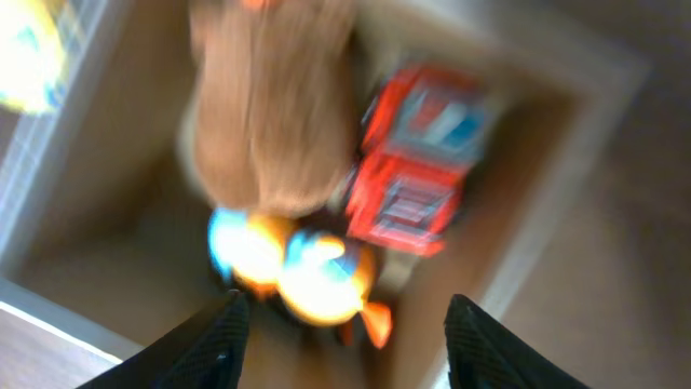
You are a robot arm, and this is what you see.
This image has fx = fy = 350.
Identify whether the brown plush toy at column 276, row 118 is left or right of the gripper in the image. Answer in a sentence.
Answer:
Relative to the end effector, the brown plush toy at column 276, row 118 falls on the left.
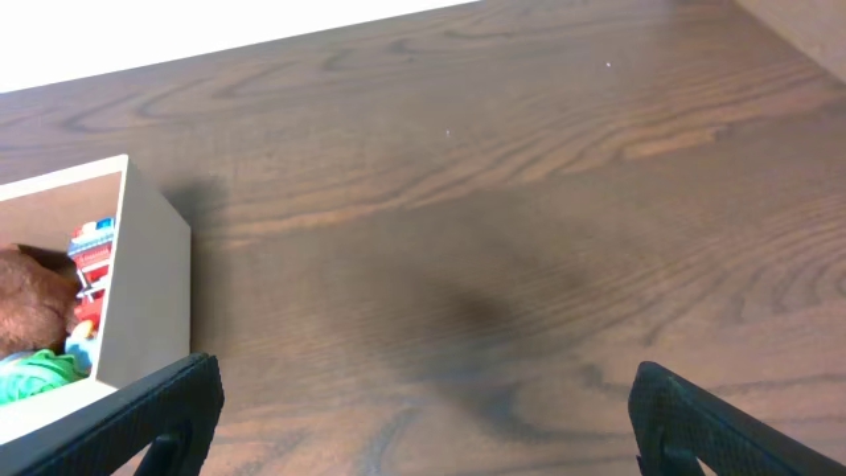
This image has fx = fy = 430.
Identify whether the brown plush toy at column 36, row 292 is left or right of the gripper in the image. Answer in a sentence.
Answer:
Relative to the end effector, the brown plush toy at column 36, row 292 falls on the left.
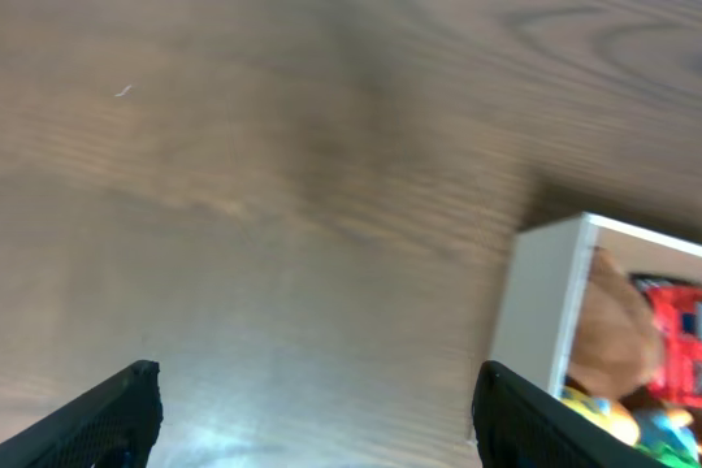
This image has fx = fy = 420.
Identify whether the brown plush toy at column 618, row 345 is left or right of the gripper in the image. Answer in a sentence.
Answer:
Relative to the end effector, the brown plush toy at column 618, row 345 falls on the right.
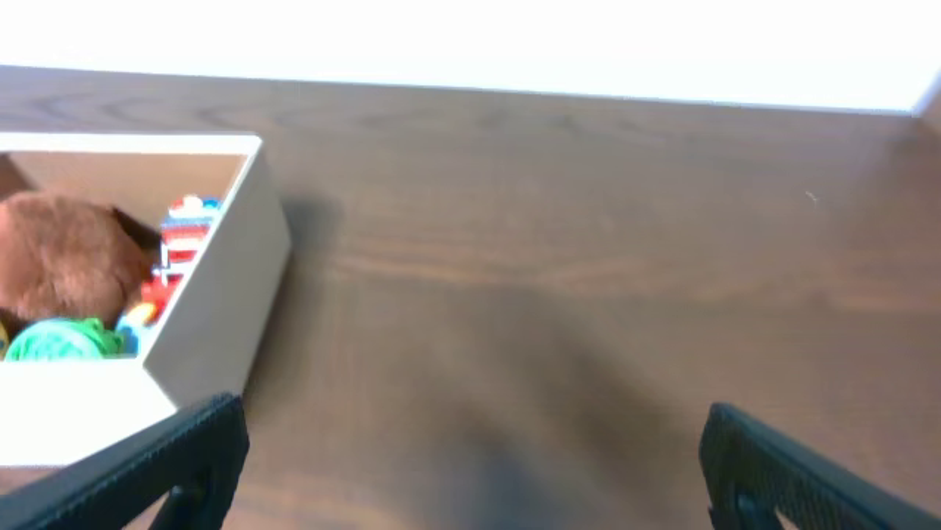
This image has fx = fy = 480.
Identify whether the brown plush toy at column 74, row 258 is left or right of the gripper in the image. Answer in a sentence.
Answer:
Relative to the end effector, the brown plush toy at column 74, row 258 falls on the left.
